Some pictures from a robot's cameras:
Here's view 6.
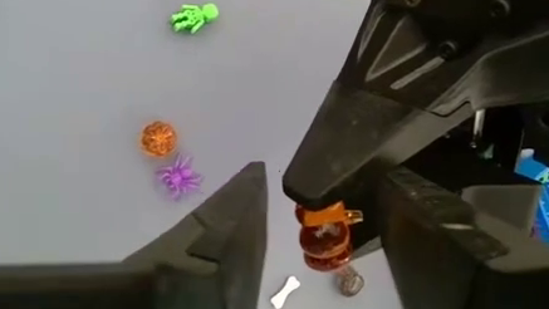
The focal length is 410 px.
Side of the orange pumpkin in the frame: left.
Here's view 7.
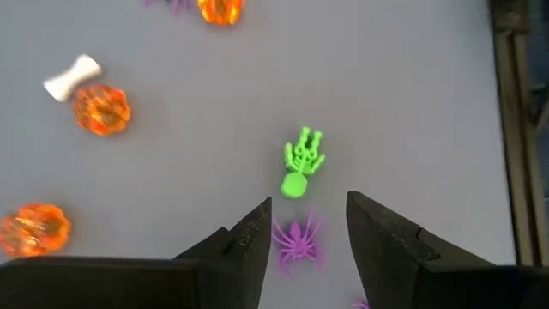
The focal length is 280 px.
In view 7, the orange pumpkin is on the left.
